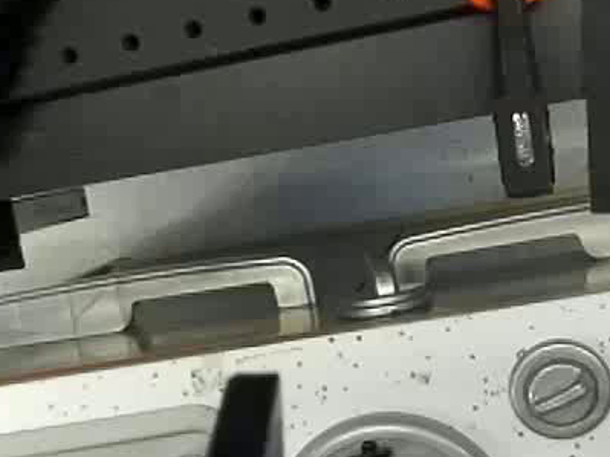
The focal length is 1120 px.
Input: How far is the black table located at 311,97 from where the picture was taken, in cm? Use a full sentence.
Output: From where the picture was taken, the black table located at 311,97 is about 44.4cm away.
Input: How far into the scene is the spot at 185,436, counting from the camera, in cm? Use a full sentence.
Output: The depth of the spot at 185,436 is 68.3cm.
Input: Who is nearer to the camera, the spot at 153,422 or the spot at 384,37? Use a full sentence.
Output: Between the spot at 153,422 and the spot at 384,37, the one that comes first in depth is the spot at 384,37.
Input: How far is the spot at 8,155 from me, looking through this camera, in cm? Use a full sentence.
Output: From where the picture was taken, the spot at 8,155 is about 47.6cm away.
